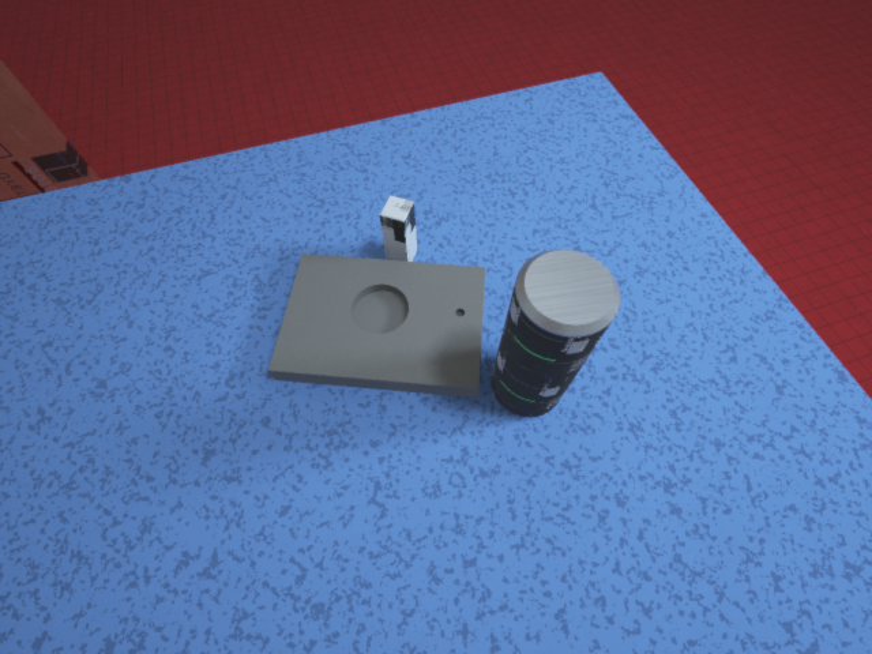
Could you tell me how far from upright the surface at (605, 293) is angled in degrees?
90
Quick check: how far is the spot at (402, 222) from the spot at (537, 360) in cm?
16
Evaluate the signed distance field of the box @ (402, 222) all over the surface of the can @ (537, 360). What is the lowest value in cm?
11
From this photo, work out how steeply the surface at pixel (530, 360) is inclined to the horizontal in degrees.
90
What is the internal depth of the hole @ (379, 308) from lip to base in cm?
1
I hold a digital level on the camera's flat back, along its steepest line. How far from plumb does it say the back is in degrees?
61
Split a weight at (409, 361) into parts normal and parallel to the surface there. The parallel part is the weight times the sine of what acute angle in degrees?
0
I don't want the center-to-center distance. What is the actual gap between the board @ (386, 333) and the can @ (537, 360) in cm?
1
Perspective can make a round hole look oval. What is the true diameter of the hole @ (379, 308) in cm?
5
